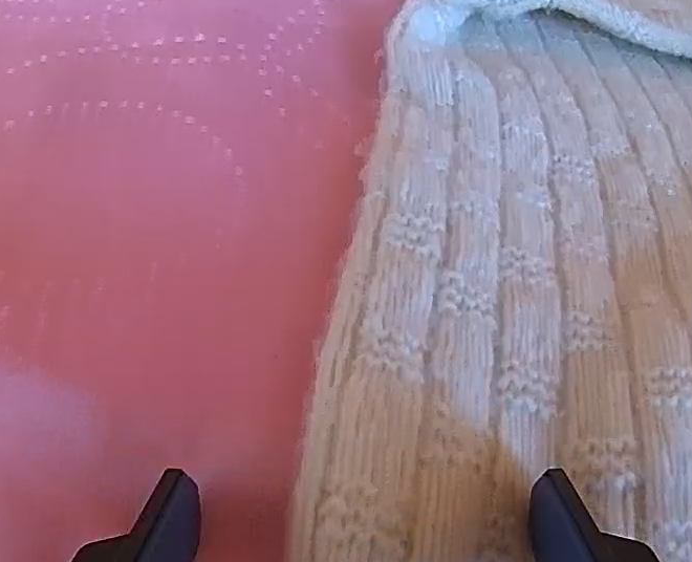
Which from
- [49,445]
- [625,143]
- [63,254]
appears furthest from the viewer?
[625,143]

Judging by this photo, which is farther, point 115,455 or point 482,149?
point 482,149

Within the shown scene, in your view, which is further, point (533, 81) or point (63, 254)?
point (533, 81)

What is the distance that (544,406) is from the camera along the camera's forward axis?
140 millimetres

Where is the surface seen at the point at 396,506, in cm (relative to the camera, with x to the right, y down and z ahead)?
(1.0, 4.5, 12.3)

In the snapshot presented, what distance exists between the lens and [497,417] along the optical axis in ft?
0.45

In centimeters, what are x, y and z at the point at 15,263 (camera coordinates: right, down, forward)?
(-9.5, -0.6, 16.9)

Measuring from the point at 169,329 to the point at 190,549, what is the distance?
0.06 metres

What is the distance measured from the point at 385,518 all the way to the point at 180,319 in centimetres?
7.3

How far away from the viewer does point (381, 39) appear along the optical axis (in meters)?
0.26

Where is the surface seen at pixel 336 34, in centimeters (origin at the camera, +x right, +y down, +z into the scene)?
(-0.5, -10.4, 25.7)

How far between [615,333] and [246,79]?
0.519ft

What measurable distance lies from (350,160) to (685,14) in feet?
0.62

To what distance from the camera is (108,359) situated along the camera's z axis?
151mm

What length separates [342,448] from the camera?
0.432 feet

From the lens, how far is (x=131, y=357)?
15.2cm

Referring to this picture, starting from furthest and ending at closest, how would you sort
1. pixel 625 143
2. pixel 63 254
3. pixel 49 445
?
pixel 625 143
pixel 63 254
pixel 49 445

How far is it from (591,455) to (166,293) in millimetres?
113

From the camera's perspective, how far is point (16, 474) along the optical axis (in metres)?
0.13

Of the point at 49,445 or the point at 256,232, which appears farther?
the point at 256,232

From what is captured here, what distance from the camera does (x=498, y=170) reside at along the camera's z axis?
0.648 feet

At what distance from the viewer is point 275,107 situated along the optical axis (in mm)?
220

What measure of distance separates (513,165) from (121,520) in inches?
6.08
